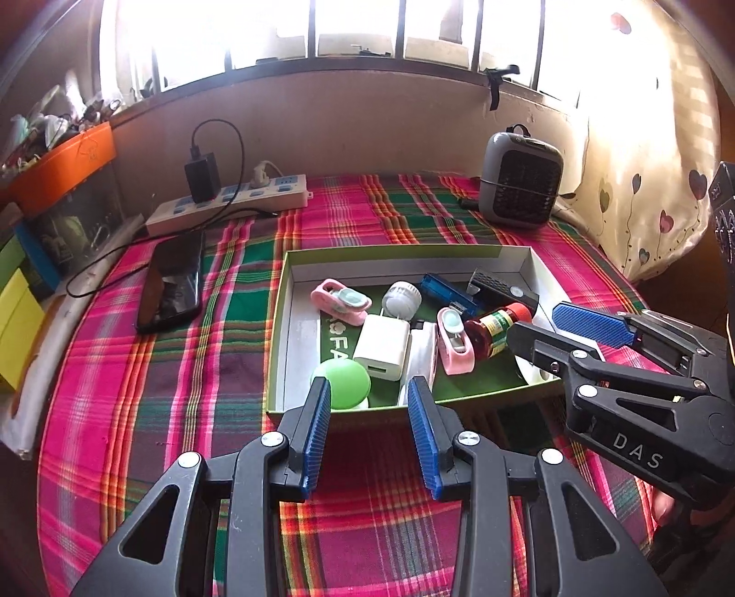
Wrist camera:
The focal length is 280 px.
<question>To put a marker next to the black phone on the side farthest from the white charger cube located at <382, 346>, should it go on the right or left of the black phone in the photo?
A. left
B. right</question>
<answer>A</answer>
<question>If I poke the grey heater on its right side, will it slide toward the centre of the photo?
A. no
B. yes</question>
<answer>B</answer>
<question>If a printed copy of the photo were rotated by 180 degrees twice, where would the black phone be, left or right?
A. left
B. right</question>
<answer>A</answer>
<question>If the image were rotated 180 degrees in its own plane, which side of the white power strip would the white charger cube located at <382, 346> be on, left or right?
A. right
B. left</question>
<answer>B</answer>
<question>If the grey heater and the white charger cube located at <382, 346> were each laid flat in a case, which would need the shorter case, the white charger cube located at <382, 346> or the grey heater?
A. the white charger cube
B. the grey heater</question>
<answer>A</answer>
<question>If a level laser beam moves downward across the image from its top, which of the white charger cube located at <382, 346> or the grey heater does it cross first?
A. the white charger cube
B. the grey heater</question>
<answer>B</answer>
